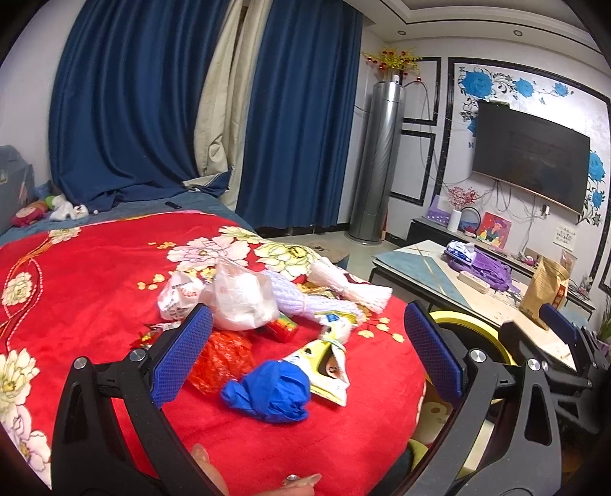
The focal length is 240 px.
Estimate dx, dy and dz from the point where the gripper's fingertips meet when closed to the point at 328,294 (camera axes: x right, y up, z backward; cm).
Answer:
(3.7, -4.6, -23.0)

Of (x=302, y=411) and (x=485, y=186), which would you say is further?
(x=485, y=186)

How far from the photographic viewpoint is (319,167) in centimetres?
223.9

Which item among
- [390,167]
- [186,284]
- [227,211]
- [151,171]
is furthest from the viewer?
[390,167]

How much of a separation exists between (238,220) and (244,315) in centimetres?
99.6

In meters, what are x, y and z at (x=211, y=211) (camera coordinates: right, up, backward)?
(-0.466, 0.155, -1.099)

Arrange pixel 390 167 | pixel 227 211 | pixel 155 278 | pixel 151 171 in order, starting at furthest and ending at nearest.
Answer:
1. pixel 390 167
2. pixel 151 171
3. pixel 227 211
4. pixel 155 278

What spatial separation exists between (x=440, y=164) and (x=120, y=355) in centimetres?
266.3

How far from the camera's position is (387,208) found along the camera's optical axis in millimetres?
2651

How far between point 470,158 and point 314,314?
239.2cm

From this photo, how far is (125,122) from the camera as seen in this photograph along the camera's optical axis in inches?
42.19

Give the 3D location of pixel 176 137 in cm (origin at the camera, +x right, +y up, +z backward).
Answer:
(-89.9, 73.7, -135.3)

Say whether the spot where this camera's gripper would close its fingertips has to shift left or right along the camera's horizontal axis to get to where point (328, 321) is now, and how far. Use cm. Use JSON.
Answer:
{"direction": "right", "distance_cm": 2.6}

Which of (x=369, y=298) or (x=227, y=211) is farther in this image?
(x=227, y=211)

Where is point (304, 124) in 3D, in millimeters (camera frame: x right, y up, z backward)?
(-10, 1078, -1944)

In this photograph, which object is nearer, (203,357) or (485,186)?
(203,357)

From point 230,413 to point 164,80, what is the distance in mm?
1863

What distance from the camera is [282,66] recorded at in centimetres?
157.1

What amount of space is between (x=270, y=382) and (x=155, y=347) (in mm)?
123

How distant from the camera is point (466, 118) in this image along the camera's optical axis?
1724 millimetres

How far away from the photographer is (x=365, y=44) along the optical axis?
1947mm

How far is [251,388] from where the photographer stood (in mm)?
161

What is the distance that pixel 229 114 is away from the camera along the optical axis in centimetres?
148.4

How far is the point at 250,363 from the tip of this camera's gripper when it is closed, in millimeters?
101

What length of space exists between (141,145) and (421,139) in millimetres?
2629

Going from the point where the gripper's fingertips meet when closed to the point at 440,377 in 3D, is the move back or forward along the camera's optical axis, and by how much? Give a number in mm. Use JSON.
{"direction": "back", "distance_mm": 64}

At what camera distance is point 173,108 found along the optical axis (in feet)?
4.088
